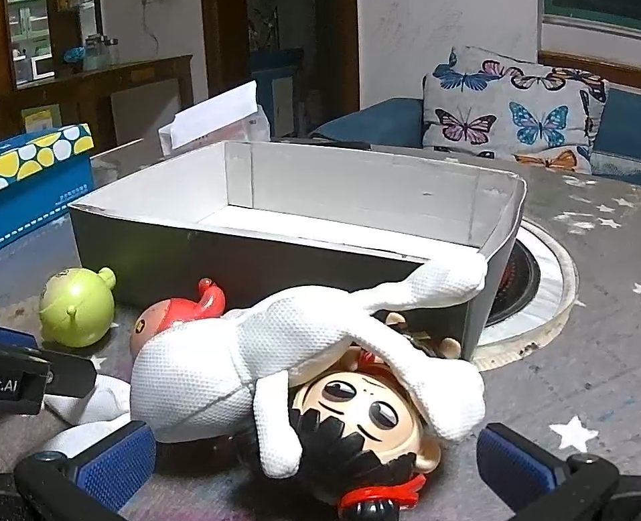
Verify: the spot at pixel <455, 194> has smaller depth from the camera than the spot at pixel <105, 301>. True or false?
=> False.
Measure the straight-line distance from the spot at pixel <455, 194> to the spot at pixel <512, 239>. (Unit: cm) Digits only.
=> 12.8
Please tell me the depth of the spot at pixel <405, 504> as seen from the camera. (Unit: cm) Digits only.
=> 15.3
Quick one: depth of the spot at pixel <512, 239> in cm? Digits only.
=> 26.4
